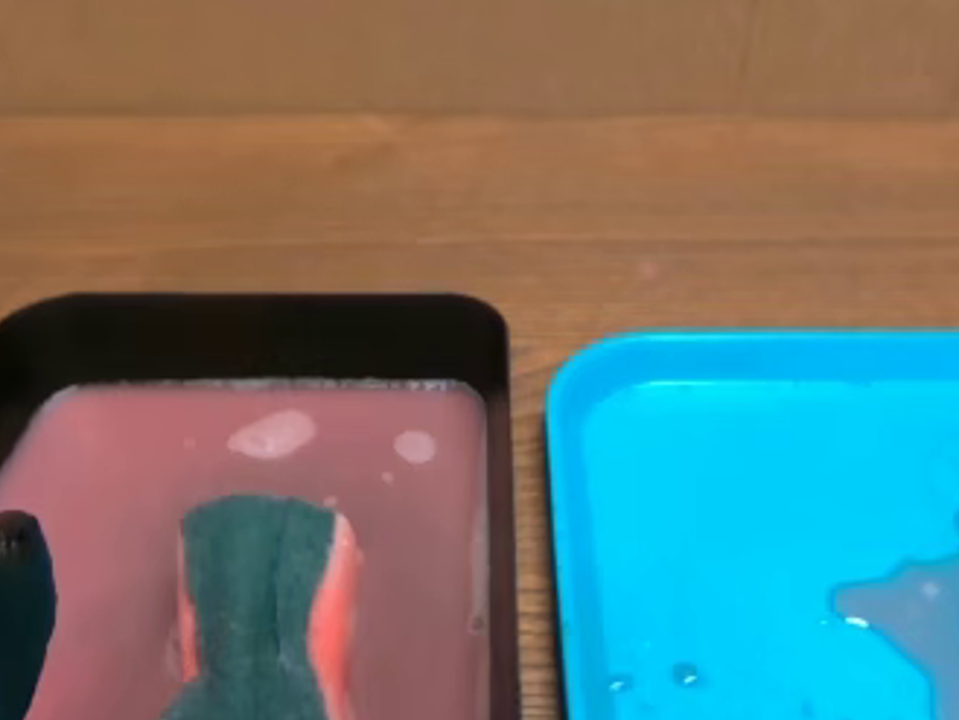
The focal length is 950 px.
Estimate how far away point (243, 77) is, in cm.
60.9
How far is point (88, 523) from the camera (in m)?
0.31
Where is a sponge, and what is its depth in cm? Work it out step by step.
Position in the image: (266, 546)
Endpoints: (178, 623), (350, 626)
Size in pixels = √((350 - 178)² + (626 - 623)²) = 172 px
True size ≈ 4.6 cm
Distance = focal length × true size / size in pixels = 950 × 4.6 / 172 = 25.4 cm
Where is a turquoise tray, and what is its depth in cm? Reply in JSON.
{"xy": [791, 470], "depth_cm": 33.6}
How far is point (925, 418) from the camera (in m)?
0.36
